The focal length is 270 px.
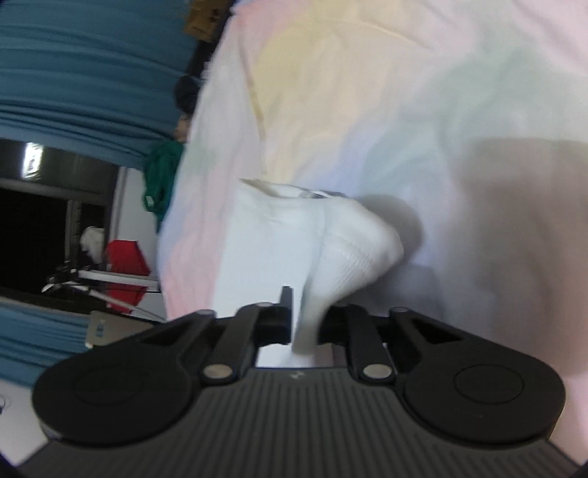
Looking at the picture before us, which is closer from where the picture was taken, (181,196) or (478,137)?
(478,137)

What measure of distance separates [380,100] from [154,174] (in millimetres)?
1382

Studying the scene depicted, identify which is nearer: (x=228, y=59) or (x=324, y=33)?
(x=324, y=33)

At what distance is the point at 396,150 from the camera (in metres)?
0.166

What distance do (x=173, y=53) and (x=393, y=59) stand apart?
1777 mm

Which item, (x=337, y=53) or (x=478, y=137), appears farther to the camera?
(x=337, y=53)

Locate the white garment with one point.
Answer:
(312, 239)

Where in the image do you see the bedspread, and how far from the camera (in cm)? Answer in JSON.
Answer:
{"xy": [404, 92], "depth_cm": 16.6}

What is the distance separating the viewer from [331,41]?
242mm

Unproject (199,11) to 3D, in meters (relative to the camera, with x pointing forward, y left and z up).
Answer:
(1.090, 0.570, 1.249)

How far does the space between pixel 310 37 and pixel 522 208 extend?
298 millimetres

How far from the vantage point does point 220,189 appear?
1.316 feet

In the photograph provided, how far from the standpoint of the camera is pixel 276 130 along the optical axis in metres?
0.303

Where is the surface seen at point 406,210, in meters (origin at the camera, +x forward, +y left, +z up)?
(0.155, -0.064, 0.013)

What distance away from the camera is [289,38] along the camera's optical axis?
311 millimetres

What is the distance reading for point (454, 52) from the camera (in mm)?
133

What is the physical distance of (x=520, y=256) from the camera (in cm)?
10.3

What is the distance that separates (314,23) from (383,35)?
13.6 centimetres

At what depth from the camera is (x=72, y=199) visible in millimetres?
1371
